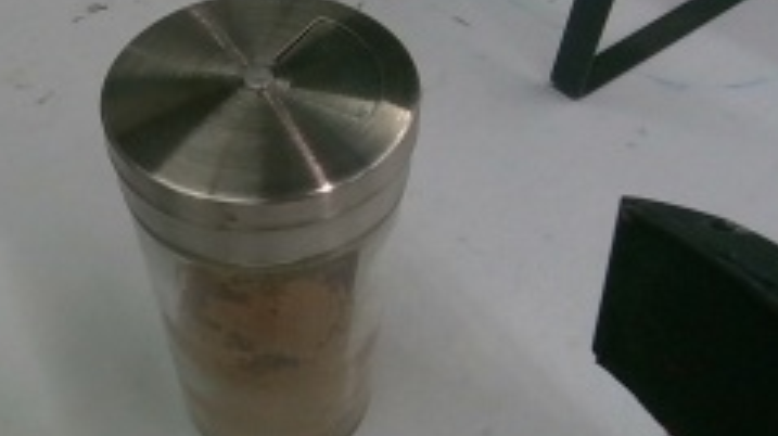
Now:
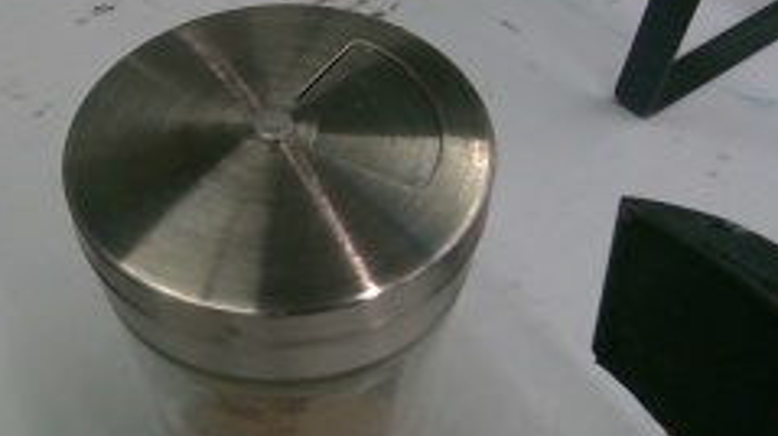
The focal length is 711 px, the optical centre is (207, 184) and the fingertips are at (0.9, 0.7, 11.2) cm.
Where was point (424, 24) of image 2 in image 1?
[387, 19]
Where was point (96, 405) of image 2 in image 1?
[102, 350]
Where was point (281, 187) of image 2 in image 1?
[263, 120]
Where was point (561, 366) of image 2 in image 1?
[499, 305]
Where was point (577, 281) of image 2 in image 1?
[515, 236]
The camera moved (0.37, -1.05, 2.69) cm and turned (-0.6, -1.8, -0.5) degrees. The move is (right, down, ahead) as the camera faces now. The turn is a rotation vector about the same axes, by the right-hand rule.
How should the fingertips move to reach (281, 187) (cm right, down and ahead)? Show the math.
Match in image 1: (263, 120)
Lens distortion: small
With the camera's turn undone = (263, 120) rotated by (0.6, 1.8, 0.5) degrees = (286, 113)
Disparity in y = 113 - 187 = -74 px
Pixels from centre = 113 - 184 = -71 px
Depth = (focal length · move down - pixels from centre · move ahead) / disparity = (711 · (-1.05) - (-71) · 2.69) / (-74) = (-746.55 - (-190.99)) / (-74) = -555.56 / (-74) = 7.5 cm
Right of the camera = (x - centre x) · depth / focal length = (281 - 207) · 7.5 / 711 = 0.8 cm
Down from the camera = (y - centre y) · depth / focal length = (187 - 184) · 7.5 / 711 = 0.0 cm
Offset = (right, down, depth) - fingertips = (0.8, 0.0, 7.5) - (0.9, 0.7, 11.2) = (-0.1, -0.7, -3.7) cm
Between the fingers? maybe
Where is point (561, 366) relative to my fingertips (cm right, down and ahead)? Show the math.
Match in image 1: (499, 305)
Lens distortion: small
With the camera's turn undone = (499, 305) rotated by (0.6, 1.8, 0.5) degrees = (524, 302)
Disparity in y = 302 - 366 = -64 px
Pixels from centre = 302 - 184 = 118 px
Depth = (focal length · move down - pixels from centre · move ahead) / disparity = (711 · (-1.05) - 118 · 2.69) / (-64) = (-746.55 - 317.42) / (-64) = -1063.97 / (-64) = 16.6 cm
Right of the camera = (x - centre x) · depth / focal length = (561 - 207) · 16.6 / 711 = 8.3 cm
Down from the camera = (y - centre y) · depth / focal length = (366 - 184) · 16.6 / 711 = 4.2 cm
Offset = (right, down, depth) - fingertips = (8.3, 4.2, 16.6) - (0.9, 0.7, 11.2) = (7.4, 3.5, 5.4) cm
Between the fingers? no
